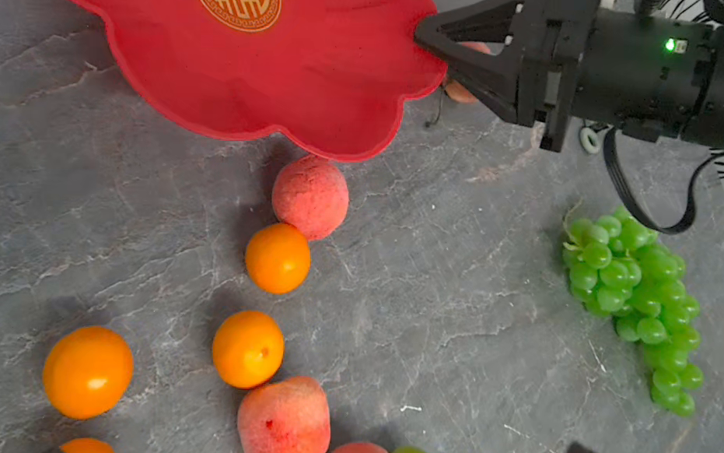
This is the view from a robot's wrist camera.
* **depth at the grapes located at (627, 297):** 43.0 cm
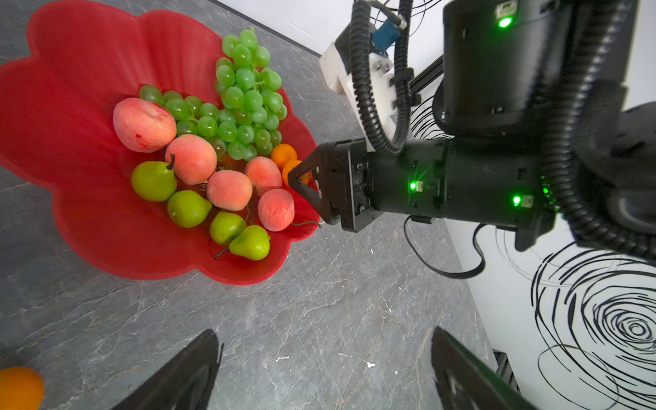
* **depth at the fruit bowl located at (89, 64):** 18.1 cm
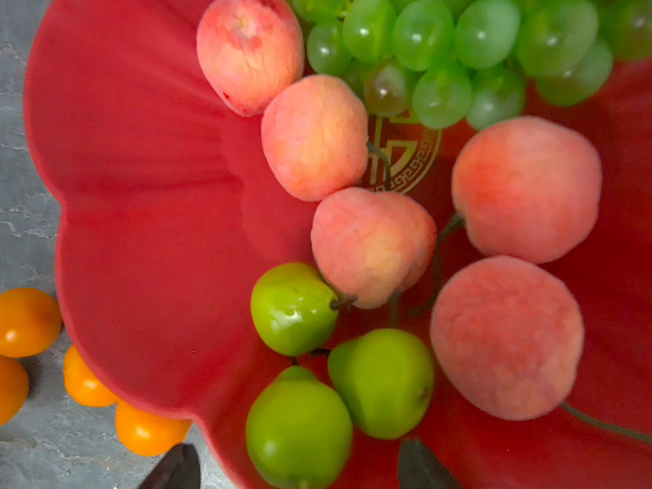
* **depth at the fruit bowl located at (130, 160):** 14.3 cm
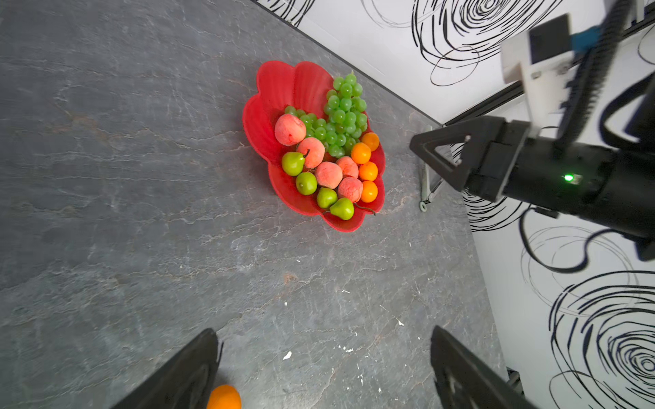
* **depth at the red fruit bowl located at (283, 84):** 33.5 cm
